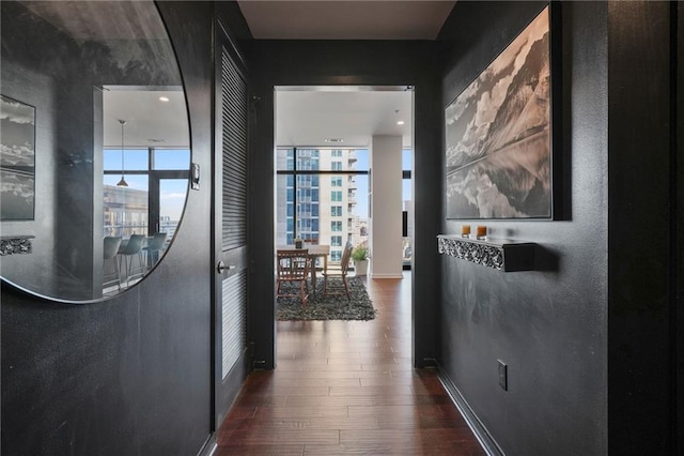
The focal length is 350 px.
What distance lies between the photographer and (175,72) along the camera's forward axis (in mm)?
1386

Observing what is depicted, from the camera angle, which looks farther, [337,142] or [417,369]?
[337,142]

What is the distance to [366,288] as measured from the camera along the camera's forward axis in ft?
20.4

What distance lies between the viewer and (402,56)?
2799 mm

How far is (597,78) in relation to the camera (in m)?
1.09

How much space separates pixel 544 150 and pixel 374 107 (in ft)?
13.7

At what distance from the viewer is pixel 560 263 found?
1253mm

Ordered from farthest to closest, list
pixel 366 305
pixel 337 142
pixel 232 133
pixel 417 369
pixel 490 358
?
1. pixel 337 142
2. pixel 366 305
3. pixel 417 369
4. pixel 232 133
5. pixel 490 358

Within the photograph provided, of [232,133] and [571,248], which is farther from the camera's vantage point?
[232,133]

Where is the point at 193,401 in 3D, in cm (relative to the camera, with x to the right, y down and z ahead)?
(-69, 81, 165)

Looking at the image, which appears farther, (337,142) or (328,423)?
(337,142)

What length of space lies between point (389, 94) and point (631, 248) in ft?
13.4

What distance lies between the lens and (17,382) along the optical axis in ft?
2.43

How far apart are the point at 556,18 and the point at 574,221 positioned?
2.39 ft

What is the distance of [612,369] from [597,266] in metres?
0.30

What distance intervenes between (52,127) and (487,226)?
5.87 feet

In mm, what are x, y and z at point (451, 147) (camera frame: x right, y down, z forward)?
(742, -546, 2402)

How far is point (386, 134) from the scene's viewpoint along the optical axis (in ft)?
23.3

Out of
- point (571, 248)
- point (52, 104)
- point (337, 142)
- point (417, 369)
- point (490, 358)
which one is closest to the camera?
point (52, 104)

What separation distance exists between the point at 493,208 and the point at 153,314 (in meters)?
1.57

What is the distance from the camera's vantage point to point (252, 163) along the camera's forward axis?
9.20 feet

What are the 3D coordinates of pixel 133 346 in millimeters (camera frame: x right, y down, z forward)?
(-692, 391, 1175)

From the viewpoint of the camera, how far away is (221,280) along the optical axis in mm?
2016
